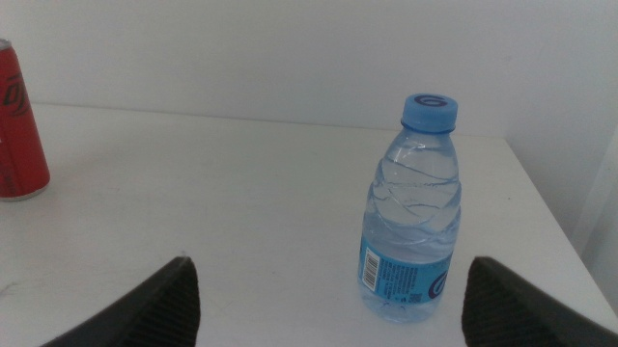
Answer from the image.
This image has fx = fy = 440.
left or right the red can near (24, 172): Left.
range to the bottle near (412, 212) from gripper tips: 0.16 m.
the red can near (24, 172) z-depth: 0.42 m.
